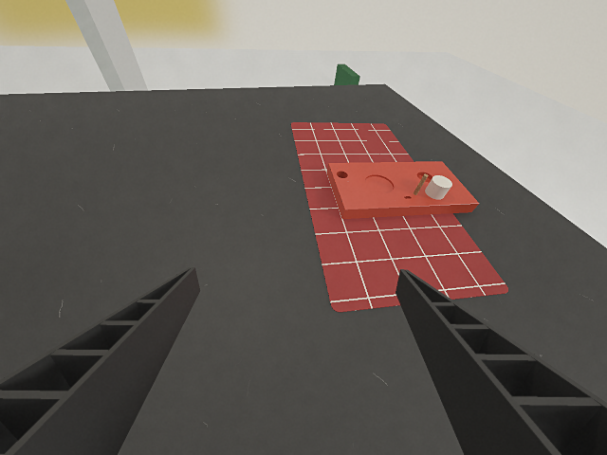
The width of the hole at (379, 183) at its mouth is 0.045 m.
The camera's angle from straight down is 41°.
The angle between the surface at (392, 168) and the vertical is 90°.
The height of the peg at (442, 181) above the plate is 0.023 m.
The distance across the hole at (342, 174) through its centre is 0.018 m.
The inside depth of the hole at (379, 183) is 0.003 m.
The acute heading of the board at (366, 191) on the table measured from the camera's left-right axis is 8°.
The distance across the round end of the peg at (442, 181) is 0.028 m.
